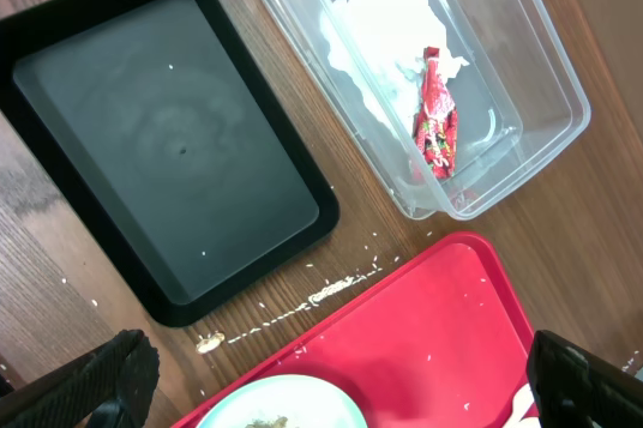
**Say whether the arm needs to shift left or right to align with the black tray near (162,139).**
left

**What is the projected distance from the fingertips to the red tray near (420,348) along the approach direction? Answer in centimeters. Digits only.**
25.0

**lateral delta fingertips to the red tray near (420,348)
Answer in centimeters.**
8.7 right

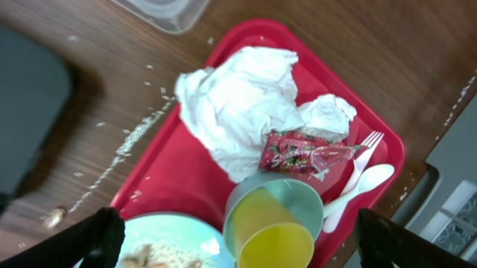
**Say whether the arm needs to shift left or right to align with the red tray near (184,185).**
left

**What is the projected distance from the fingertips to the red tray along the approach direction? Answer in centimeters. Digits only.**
15.6

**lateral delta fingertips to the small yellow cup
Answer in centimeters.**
3.8 right

